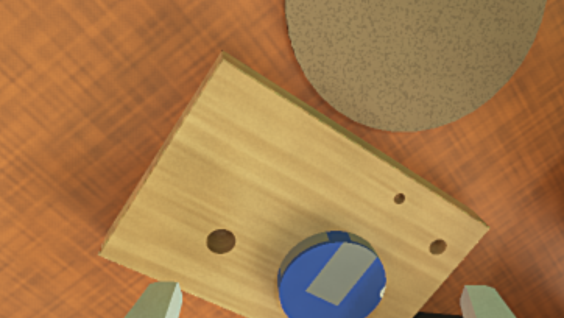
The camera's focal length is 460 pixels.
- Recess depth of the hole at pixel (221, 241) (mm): 12
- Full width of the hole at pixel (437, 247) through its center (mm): 7
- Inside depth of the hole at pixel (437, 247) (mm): 7
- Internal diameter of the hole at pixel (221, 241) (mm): 10
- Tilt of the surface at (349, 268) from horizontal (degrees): 0
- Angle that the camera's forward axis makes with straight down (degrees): 24
